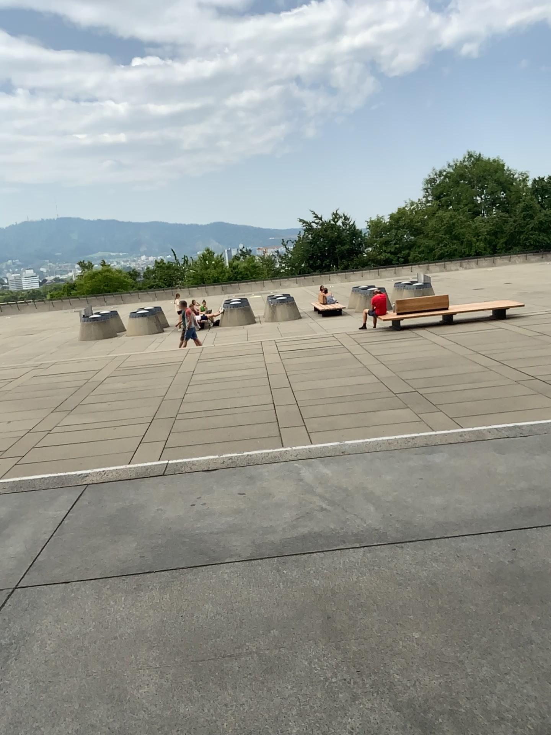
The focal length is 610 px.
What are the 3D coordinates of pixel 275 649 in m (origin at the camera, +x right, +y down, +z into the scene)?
(0.00, 1.04, 2.25)

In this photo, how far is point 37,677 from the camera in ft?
7.26

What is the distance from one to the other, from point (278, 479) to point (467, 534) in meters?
1.41

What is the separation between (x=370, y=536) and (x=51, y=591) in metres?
1.53

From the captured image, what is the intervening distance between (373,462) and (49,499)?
217 cm

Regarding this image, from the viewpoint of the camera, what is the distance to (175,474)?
4.41 metres

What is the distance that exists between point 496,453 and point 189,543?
212 centimetres

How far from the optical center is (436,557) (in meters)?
2.80

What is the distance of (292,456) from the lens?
4.57 m

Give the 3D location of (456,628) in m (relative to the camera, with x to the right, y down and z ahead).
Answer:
(0.66, 0.97, 2.26)

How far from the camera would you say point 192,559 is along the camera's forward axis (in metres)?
3.00

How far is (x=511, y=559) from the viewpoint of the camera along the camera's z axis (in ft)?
8.84

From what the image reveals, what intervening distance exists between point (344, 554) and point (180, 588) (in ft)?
2.57

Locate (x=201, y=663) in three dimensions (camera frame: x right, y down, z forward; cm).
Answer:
(-27, 107, 220)

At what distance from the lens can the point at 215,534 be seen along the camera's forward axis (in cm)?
325

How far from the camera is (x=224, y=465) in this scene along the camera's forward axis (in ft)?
14.7

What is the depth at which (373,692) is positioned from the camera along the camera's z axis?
1.98 metres
